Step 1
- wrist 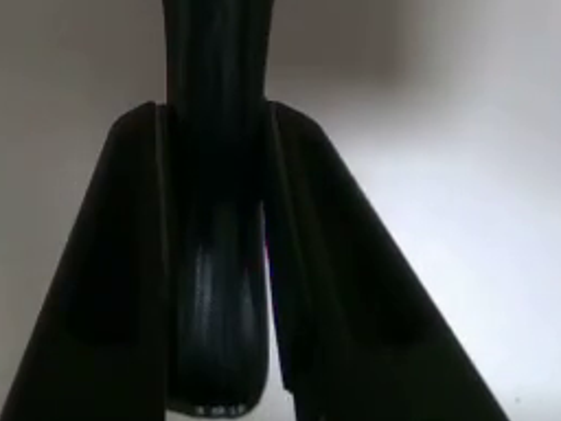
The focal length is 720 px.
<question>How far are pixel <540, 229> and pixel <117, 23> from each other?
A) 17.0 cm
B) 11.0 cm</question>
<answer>B</answer>
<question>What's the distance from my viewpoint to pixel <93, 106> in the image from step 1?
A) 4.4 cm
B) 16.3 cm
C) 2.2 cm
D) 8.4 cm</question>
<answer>B</answer>
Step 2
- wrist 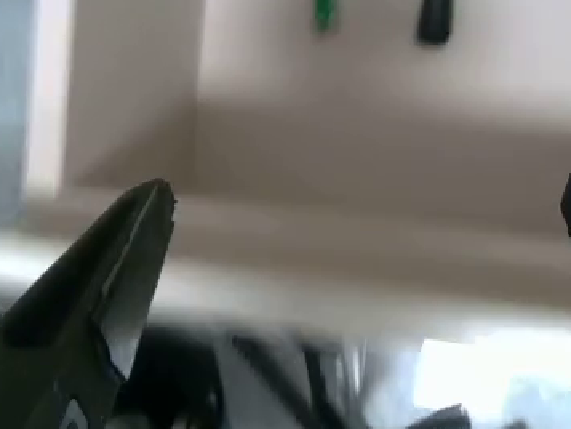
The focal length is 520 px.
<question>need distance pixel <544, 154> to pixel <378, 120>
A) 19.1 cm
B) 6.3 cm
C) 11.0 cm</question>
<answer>C</answer>
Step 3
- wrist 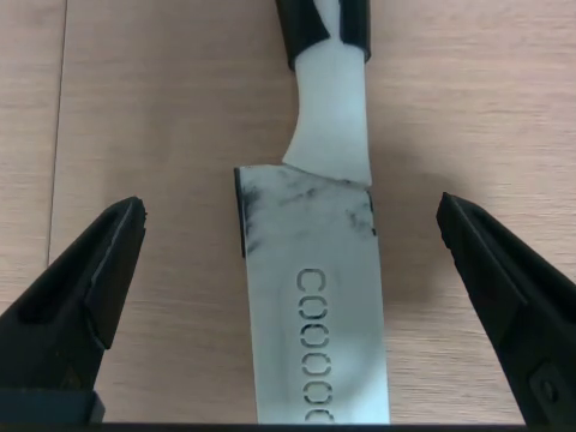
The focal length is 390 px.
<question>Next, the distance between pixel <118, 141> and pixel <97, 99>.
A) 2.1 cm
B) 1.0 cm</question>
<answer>A</answer>
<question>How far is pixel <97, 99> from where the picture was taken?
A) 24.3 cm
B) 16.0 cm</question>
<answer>B</answer>
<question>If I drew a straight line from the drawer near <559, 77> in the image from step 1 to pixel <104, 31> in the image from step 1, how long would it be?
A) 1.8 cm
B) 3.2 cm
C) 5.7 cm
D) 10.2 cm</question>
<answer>D</answer>
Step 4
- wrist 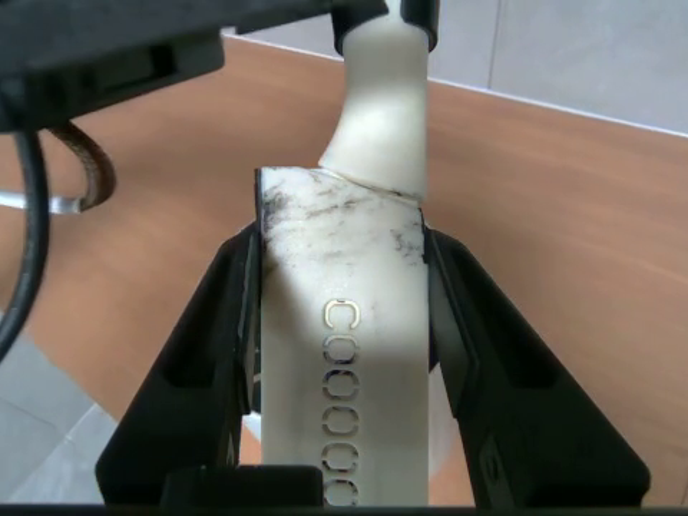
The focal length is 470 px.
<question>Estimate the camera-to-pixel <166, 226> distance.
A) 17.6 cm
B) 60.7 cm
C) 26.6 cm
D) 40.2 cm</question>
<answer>B</answer>
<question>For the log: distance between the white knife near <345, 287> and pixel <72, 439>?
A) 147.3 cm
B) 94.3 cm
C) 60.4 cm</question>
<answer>A</answer>
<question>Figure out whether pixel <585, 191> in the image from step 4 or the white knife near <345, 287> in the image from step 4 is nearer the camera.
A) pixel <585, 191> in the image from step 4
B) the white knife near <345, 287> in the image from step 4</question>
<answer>B</answer>
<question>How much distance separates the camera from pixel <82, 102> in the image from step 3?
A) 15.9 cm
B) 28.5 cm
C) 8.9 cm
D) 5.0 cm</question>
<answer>A</answer>
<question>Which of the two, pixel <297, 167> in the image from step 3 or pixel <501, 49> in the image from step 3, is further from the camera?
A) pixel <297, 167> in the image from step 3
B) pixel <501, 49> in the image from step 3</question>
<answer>B</answer>
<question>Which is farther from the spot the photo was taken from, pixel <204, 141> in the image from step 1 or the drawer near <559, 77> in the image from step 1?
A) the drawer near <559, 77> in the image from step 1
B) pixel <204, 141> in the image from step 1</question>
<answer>A</answer>
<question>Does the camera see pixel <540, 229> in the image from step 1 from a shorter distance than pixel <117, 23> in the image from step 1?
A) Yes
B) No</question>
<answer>B</answer>
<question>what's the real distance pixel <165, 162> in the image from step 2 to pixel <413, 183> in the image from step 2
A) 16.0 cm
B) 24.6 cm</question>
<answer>A</answer>
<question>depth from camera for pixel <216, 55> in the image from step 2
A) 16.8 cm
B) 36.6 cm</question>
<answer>B</answer>
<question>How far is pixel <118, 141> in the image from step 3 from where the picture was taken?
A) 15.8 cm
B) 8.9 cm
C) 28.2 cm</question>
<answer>A</answer>
